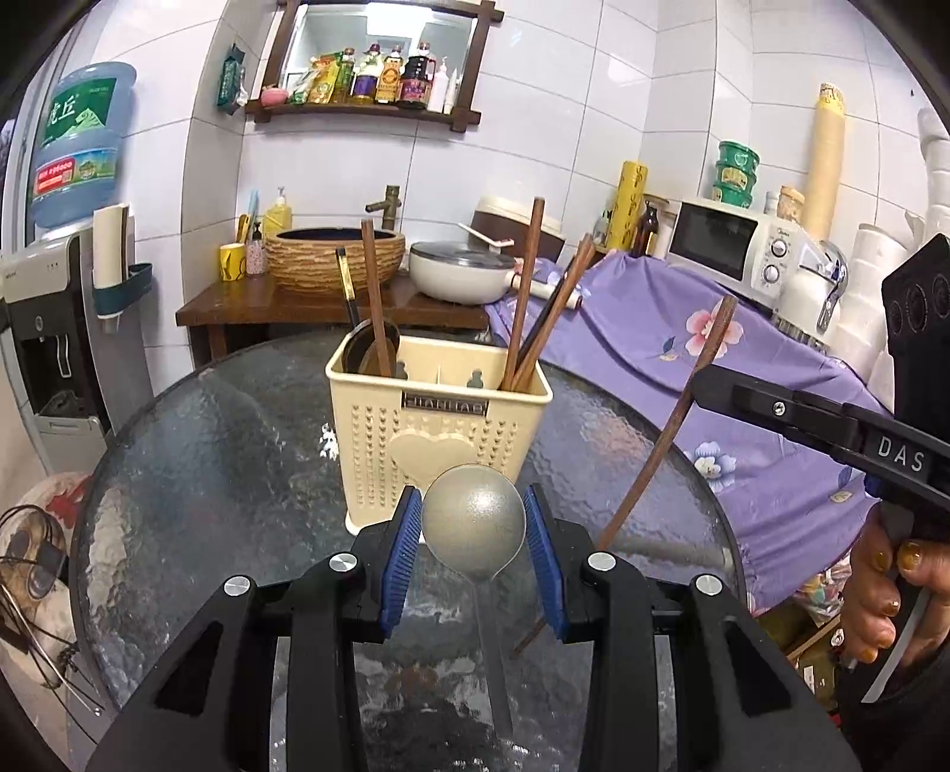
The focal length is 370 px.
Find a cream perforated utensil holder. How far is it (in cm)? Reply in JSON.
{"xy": [440, 440], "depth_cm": 23.5}
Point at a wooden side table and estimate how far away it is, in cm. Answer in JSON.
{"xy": [262, 303], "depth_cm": 74.1}
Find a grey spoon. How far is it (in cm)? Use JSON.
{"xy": [474, 511], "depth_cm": 12.1}
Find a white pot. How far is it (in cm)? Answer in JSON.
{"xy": [458, 274], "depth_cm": 82.9}
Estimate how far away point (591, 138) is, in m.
1.092
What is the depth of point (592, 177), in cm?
118.7
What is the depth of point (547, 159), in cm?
111.5
